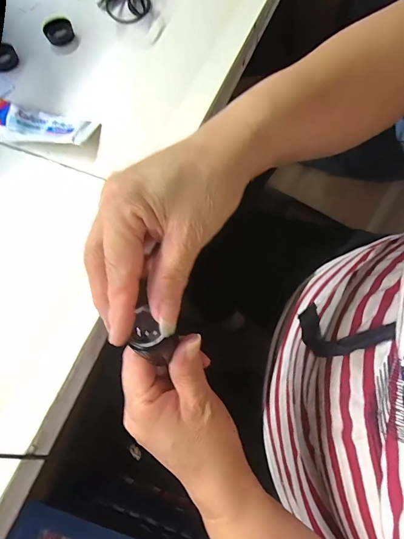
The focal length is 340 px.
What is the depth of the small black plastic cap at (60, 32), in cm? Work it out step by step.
Opposite edges: (45, 36), (72, 27)
Real size ≈ 3.0 cm
Size in the image = √((72 - 45)² + (36 - 27)²) = 28 px
Depth = focal length · real size / size in the image = 340 · 3.0 / 28 = 36.4 cm
